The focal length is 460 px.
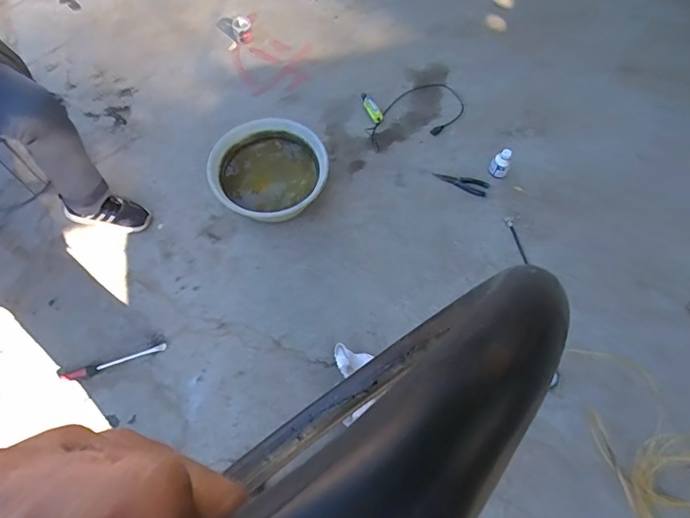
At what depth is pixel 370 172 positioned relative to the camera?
157.5 cm

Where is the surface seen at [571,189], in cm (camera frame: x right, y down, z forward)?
(75.4, -23.2, 154.8)

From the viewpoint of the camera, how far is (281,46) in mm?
1803

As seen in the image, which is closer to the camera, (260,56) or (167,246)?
(167,246)

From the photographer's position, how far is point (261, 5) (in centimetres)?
190.8

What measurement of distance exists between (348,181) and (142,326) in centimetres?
78.7

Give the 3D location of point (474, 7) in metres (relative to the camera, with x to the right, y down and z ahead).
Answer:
(0.527, -1.026, 1.896)

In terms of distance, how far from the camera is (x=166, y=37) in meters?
1.84

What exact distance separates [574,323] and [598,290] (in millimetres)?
130

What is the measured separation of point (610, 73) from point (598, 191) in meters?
0.55

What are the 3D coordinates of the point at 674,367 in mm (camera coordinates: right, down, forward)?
(952, 313, 1344)

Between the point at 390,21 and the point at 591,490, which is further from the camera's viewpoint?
the point at 390,21

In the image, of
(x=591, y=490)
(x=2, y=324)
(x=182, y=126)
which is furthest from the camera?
(x=182, y=126)

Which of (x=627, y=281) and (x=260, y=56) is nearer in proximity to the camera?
(x=627, y=281)

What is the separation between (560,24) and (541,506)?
1.70m

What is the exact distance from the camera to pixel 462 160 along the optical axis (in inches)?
63.08

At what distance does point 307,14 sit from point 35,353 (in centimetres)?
157.5

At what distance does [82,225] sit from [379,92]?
1.10 m

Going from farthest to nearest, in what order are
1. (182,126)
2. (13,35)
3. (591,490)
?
(13,35)
(182,126)
(591,490)

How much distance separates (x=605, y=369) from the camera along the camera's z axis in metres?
1.23

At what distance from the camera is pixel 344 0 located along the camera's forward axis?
6.397ft

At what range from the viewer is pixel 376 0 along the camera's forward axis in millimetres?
1946

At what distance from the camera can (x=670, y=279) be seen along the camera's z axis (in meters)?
1.37
